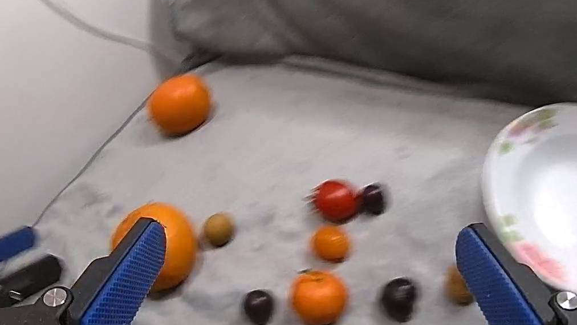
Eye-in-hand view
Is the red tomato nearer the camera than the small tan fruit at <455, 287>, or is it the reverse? small tan fruit
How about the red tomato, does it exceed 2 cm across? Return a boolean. True
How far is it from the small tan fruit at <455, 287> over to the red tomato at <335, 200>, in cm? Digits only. 10.9
